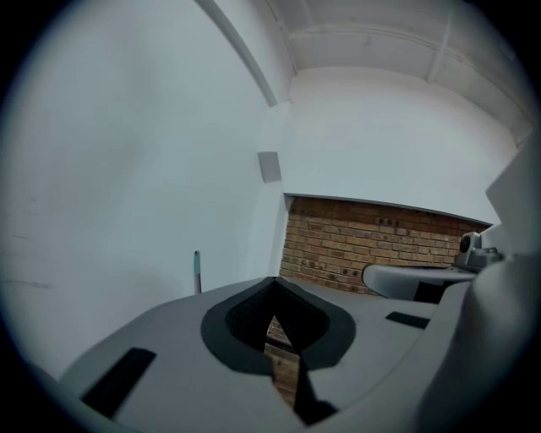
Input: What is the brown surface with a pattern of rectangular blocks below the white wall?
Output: A brick wall
Input: Say the depth of the surface at (x=344, y=282). Give it in inches.
Output: about 30.9 inches
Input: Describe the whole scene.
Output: The view looks past pale grey gripper parts with black pads toward the corner of a room. The walls are white, with a section of brown brick on the far side, and there is a pale ceiling above. A thin upright stick with a teal top shows against the left wall.
